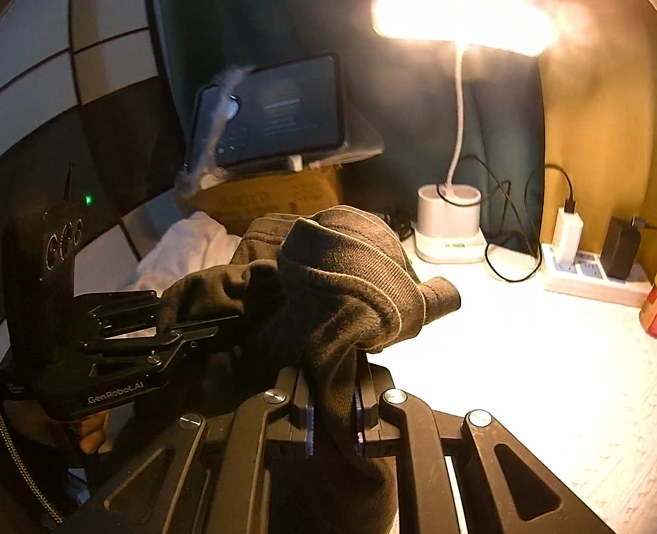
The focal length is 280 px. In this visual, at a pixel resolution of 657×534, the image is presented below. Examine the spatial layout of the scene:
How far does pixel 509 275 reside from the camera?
0.974 ft

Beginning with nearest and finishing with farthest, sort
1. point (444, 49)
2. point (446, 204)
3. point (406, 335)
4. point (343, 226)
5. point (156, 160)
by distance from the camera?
point (406, 335) → point (343, 226) → point (444, 49) → point (446, 204) → point (156, 160)

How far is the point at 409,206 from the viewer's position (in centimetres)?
42.4

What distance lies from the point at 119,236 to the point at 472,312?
0.577m

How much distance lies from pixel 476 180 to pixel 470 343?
225 millimetres

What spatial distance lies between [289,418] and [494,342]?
0.777ft

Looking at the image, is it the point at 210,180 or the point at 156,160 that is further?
the point at 156,160

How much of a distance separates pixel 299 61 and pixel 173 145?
315 millimetres

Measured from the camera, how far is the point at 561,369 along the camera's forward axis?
7.06 inches

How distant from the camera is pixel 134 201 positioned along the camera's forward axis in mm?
427

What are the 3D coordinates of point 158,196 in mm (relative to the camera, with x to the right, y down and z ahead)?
(-345, -143, 474)

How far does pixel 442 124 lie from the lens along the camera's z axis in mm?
301

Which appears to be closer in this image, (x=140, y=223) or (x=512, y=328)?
(x=512, y=328)

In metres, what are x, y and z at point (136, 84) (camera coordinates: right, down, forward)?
(-0.374, -0.357, 0.353)

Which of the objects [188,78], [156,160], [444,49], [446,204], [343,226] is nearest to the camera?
[343,226]

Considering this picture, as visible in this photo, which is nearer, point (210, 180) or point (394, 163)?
point (210, 180)

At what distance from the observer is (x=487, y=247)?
0.330m

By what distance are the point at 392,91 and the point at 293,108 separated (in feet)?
0.439

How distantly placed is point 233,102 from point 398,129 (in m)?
0.245

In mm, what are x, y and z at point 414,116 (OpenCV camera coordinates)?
(113, -200, 318)

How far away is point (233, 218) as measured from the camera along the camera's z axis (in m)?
0.396

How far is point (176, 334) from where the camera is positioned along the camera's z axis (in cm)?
14.9

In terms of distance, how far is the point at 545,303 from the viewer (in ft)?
0.811
